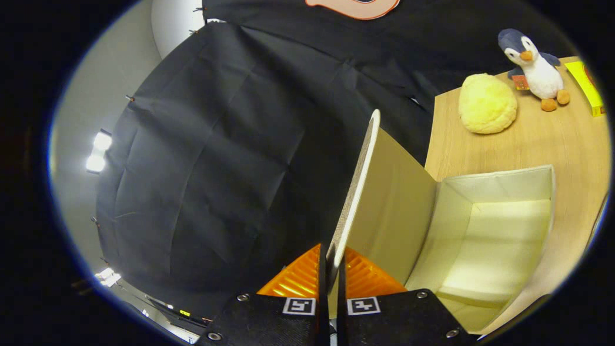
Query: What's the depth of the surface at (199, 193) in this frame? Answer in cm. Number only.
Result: 75.4
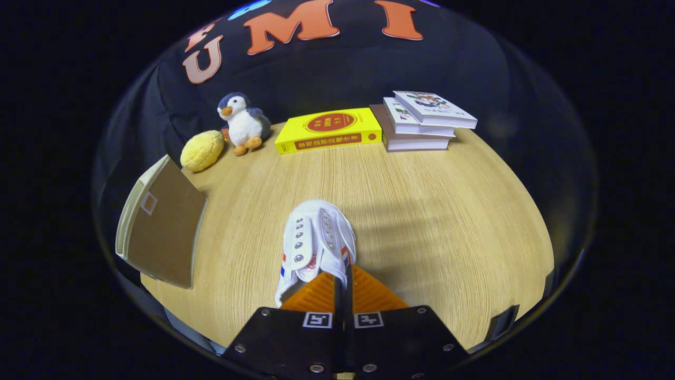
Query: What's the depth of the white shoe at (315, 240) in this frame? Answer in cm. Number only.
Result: 15.7
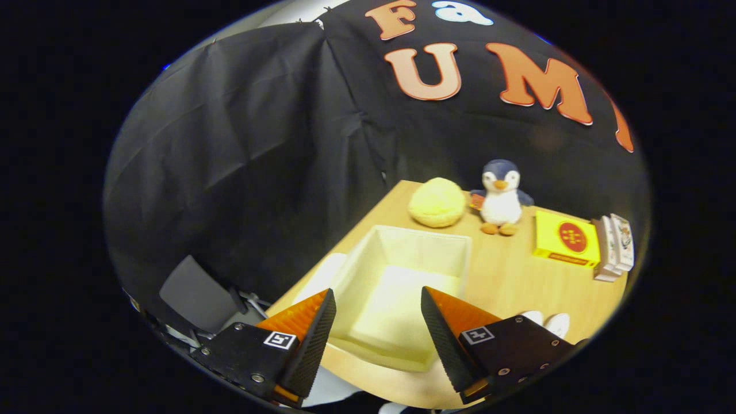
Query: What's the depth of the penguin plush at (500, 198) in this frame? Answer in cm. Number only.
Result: 44.9
